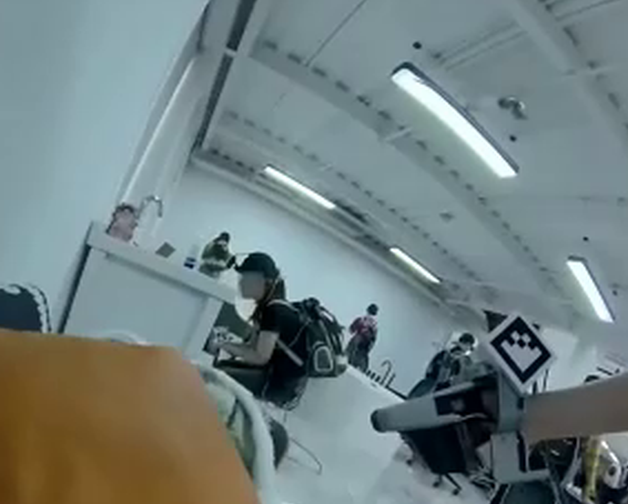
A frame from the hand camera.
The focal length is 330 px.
(1) From the camera's point of view, is the spot at (x=9, y=278) or the spot at (x=371, y=132) farther away?
A: the spot at (x=371, y=132) B: the spot at (x=9, y=278)
Solution: A: the spot at (x=371, y=132)
(2) From the camera's point of view, is the spot at (x=103, y=198) or the spot at (x=16, y=127) farther away?
A: the spot at (x=103, y=198) B: the spot at (x=16, y=127)
Solution: A: the spot at (x=103, y=198)
(3) From the camera's point of view, is the spot at (x=3, y=114) or the spot at (x=123, y=85) farther away?
A: the spot at (x=123, y=85) B: the spot at (x=3, y=114)
Solution: A: the spot at (x=123, y=85)
